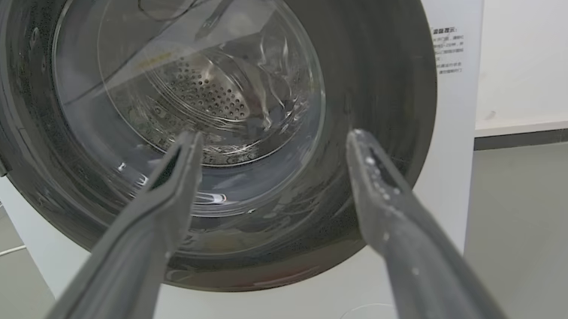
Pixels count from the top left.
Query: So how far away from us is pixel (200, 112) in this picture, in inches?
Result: 18.1
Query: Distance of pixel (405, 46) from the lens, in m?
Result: 0.301
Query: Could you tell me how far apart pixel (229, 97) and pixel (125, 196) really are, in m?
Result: 0.183
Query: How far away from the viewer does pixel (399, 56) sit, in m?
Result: 0.308
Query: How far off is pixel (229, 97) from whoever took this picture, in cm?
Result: 44.5
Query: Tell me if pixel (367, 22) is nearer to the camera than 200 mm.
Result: No
